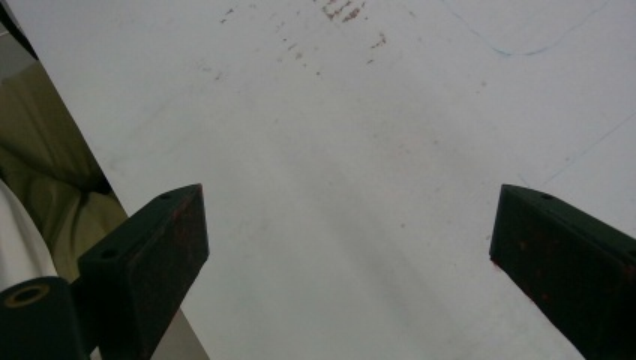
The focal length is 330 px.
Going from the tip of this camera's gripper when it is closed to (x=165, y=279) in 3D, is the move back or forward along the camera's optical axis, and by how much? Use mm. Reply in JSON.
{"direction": "back", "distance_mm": 39}

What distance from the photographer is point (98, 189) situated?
1.579 ft

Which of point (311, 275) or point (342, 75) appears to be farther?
point (342, 75)

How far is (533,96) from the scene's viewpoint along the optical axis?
245mm

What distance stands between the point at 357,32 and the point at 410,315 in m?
0.23

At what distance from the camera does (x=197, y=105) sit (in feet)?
0.93

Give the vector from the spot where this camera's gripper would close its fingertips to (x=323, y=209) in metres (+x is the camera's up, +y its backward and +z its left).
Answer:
(-0.016, -0.139, 0.004)

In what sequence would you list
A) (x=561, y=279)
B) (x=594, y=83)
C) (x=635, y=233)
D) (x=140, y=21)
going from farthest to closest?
(x=140, y=21) > (x=594, y=83) > (x=635, y=233) > (x=561, y=279)

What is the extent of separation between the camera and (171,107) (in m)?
0.29

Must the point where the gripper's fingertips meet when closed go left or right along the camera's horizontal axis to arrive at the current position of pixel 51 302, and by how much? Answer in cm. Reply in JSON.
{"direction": "left", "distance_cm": 5.4}

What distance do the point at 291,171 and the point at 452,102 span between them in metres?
0.14

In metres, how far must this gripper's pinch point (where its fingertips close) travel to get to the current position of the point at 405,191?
0.14

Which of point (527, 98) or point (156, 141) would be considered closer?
point (527, 98)

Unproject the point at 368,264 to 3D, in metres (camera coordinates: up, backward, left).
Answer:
(-0.062, -0.239, -0.037)

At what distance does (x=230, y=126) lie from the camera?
0.28 meters

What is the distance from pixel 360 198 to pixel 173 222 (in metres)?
0.18

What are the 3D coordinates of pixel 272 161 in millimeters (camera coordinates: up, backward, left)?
(15, -265, 36)

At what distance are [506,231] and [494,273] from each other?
0.16 m

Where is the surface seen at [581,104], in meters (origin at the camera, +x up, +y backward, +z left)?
(0.056, -0.239, -0.195)

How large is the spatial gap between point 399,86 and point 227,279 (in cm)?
20.5

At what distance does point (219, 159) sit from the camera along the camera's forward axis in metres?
0.27

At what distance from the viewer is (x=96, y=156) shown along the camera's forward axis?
291 mm

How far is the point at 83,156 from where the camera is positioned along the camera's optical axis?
1.491 feet

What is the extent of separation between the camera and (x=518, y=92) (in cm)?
24.7

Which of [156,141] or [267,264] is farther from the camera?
[156,141]

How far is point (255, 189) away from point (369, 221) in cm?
9.3

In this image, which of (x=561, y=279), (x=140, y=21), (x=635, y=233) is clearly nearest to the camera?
(x=561, y=279)
